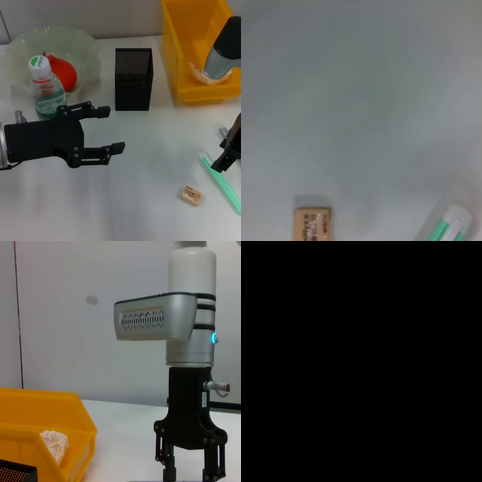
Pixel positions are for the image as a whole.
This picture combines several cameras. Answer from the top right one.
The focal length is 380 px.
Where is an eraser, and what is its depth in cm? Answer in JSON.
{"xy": [313, 229], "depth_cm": 22.4}
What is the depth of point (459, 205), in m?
0.223
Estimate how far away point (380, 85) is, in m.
0.242
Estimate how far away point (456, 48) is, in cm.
24.0
